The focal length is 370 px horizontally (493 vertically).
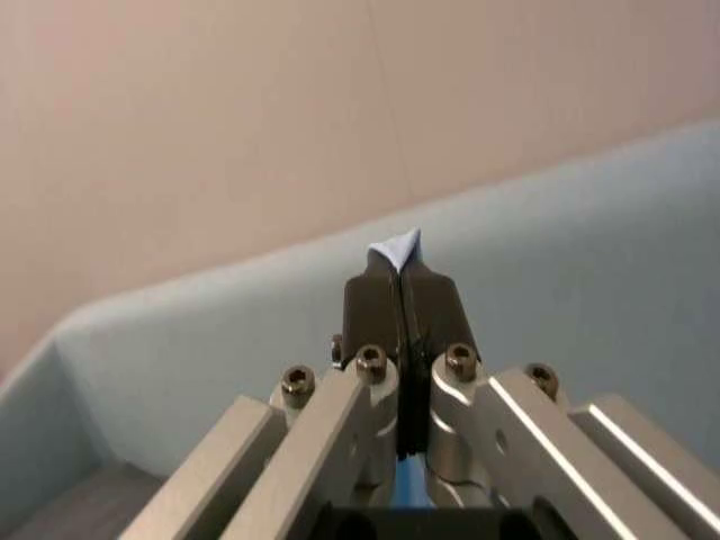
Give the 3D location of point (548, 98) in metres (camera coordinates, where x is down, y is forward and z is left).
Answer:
(-0.159, 0.441, -0.233)

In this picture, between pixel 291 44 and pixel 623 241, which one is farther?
pixel 291 44

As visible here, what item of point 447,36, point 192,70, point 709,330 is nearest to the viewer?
point 709,330

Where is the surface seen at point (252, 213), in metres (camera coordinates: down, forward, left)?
(-0.089, 0.727, 0.207)

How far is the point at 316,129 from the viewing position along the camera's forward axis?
60.5 centimetres

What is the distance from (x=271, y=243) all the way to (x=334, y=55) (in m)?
0.303

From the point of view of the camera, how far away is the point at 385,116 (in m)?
0.544

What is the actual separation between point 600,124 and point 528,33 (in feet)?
0.383

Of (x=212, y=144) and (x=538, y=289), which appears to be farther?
(x=212, y=144)

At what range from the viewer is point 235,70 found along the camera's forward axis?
644mm

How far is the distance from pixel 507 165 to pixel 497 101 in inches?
2.52

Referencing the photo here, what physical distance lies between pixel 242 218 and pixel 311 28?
31.8 centimetres

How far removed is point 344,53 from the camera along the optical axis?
1.787ft

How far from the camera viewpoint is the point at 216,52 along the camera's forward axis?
65.2cm

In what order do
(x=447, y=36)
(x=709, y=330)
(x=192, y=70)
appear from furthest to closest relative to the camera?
(x=192, y=70), (x=447, y=36), (x=709, y=330)

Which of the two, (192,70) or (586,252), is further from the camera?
(192,70)

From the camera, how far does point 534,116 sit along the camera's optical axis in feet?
1.487

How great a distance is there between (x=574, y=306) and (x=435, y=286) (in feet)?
1.065

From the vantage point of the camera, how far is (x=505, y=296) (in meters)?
0.414

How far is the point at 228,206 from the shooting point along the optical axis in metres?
0.751

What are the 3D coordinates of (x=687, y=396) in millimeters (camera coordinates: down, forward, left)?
(90, 349, -320)

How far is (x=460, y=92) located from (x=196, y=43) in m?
0.491

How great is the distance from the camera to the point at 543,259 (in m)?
0.395
